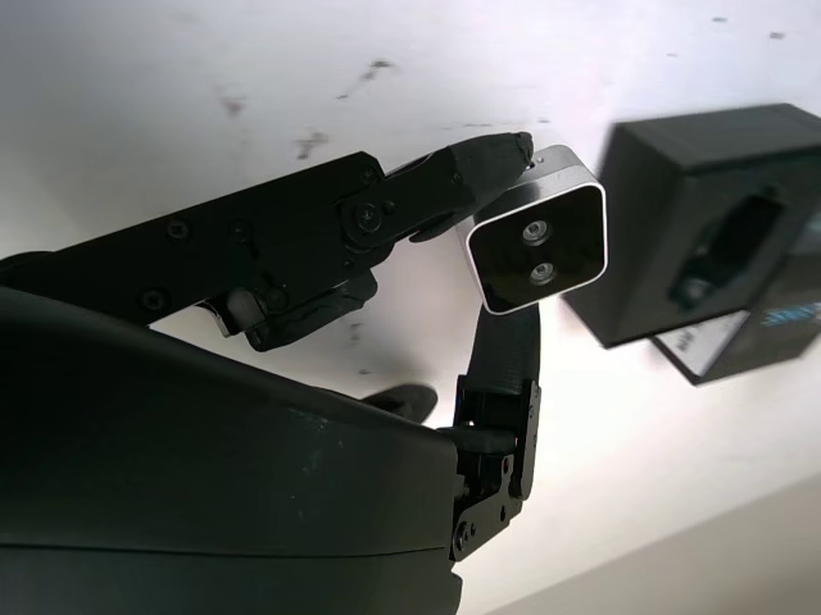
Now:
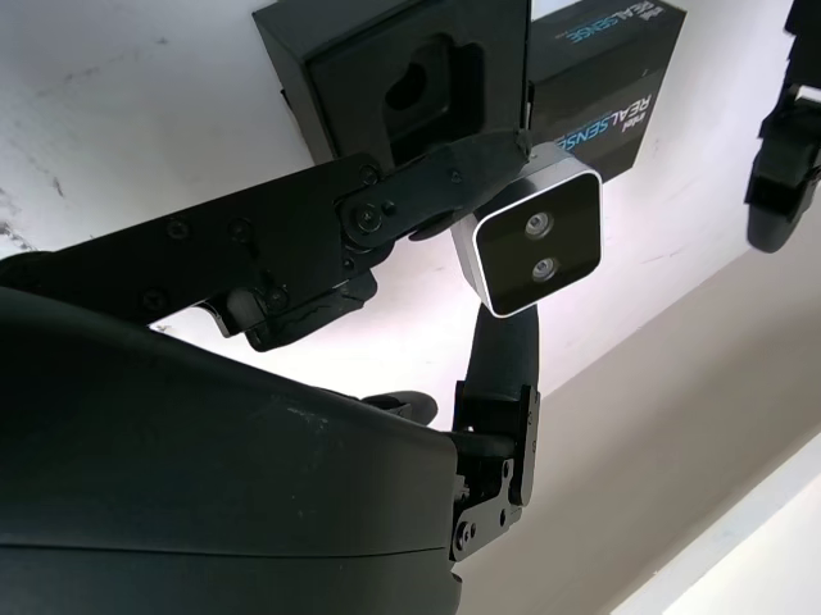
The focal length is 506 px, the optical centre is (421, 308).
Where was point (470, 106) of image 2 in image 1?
[734, 256]
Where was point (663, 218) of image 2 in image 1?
[757, 422]
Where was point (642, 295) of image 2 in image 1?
[701, 495]
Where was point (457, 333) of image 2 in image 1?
[553, 472]
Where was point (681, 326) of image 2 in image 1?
[719, 543]
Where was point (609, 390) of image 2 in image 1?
[633, 590]
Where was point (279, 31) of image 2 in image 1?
[650, 142]
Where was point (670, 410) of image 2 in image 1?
out of view
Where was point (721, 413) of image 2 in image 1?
out of view
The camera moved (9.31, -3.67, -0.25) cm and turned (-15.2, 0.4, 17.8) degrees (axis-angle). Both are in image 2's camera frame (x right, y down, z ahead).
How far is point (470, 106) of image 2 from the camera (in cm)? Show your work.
In image 1: (734, 256)
Lens distortion: small
Corrected for the turn = (734, 256) rotated by (15.2, -0.4, -17.8) degrees = (703, 11)
Parallax in x = 703 - 470 = 233 px
Pixels from centre = 703 - 421 = 282 px
Depth = (focal length * move right - pixels from centre * move ahead) / parallax = (506 * 9.31 - 282 * (-0.25)) / 233 = (4710.86 - (-70.5)) / 233 = 4781.36 / 233 = 20.5 cm
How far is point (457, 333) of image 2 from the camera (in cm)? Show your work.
In image 1: (553, 472)
Lens distortion: small
Corrected for the turn = (553, 472) rotated by (15.2, -0.4, -17.8) degrees = (566, 289)
Parallax in x = 566 - 457 = 109 px
Pixels from centre = 566 - 421 = 145 px
Depth = (focal length * move right - pixels from centre * move ahead) / parallax = (506 * 9.31 - 145 * (-0.25)) / 109 = (4710.86 - (-36.25)) / 109 = 4747.11 / 109 = 43.6 cm
